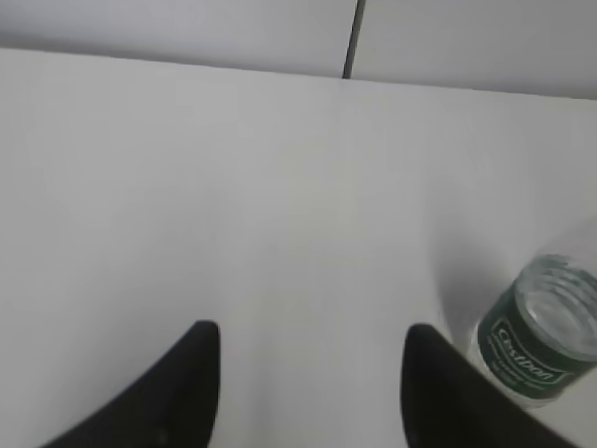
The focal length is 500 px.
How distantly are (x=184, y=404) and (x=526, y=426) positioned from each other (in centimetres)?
5.6

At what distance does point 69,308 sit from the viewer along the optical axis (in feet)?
1.052

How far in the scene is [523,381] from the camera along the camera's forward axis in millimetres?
275

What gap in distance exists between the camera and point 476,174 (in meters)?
0.453

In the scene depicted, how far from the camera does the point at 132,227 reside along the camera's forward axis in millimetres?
369

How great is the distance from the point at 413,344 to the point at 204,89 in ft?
1.416

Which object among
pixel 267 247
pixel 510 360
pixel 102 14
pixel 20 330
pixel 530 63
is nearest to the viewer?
pixel 510 360

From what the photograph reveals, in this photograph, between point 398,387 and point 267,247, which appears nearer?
point 398,387

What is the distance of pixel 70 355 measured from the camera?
0.301 m

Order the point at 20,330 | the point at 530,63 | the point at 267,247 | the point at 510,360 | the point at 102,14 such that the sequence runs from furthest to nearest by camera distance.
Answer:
the point at 530,63
the point at 102,14
the point at 267,247
the point at 20,330
the point at 510,360

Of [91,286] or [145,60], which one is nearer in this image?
[91,286]

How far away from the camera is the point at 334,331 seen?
0.330 metres

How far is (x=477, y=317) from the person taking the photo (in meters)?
0.350

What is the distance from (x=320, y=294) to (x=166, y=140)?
0.196 m

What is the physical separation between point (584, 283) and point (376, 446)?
0.140 meters

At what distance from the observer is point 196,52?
52.7 cm

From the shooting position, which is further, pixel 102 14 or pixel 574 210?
pixel 102 14

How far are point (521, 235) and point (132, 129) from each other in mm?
338

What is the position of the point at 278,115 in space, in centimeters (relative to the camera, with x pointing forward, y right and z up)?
(47.8, -1.9, 10.3)

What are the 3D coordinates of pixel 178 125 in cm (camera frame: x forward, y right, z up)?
(45.2, -10.7, 8.8)

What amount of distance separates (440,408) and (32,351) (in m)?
0.276

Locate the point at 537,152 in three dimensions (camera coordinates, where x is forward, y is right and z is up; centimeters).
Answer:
(48.5, 23.0, 6.8)

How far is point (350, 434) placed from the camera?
0.288 m
